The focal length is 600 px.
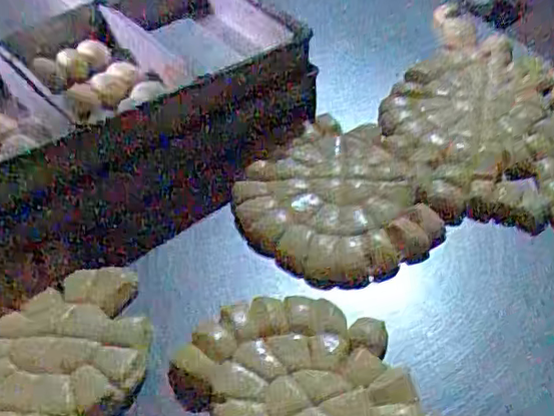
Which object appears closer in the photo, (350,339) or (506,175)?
(350,339)

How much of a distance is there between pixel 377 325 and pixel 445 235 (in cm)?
13.9

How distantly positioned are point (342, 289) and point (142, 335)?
0.624ft

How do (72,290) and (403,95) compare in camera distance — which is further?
(403,95)

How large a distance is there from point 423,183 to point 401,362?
0.692 feet

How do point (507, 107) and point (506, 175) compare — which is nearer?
point (506, 175)

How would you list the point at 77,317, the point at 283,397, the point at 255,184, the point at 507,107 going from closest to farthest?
the point at 283,397 < the point at 77,317 < the point at 255,184 < the point at 507,107

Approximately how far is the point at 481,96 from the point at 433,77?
0.261ft

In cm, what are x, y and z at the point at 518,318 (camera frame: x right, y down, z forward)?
(23.6, 10.7, 56.3)

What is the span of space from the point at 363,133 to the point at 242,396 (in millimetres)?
358

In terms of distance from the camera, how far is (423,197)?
2.067 ft

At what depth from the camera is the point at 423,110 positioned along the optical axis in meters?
0.757

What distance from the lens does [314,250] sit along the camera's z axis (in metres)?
0.619

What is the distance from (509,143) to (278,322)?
364 mm

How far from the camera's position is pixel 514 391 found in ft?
1.667

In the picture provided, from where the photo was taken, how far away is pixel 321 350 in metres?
0.524

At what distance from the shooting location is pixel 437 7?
890 mm

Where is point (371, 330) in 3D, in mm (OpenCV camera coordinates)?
(86, 112, 539)

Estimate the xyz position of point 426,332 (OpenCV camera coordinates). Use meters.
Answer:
(0.140, 0.116, 0.547)

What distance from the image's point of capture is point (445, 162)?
0.671m

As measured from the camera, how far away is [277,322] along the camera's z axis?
545 millimetres

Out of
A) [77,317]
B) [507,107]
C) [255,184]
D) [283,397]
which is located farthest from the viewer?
[507,107]

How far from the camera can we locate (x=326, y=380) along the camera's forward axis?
0.505m
